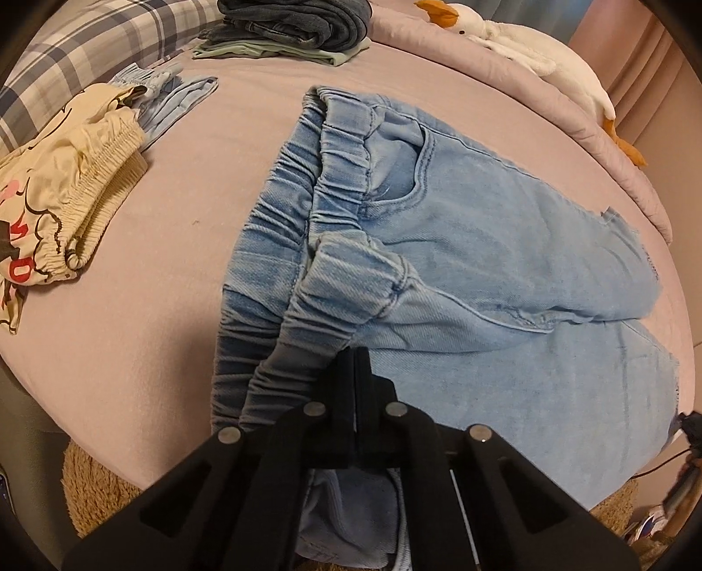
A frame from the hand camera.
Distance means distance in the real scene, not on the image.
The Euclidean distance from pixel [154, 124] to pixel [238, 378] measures 24 centimetres.
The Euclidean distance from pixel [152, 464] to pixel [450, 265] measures 18 centimetres.
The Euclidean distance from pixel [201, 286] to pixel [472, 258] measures 15 centimetres.
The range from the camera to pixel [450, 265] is 14 centimetres.
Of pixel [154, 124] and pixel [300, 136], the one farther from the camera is pixel [154, 124].
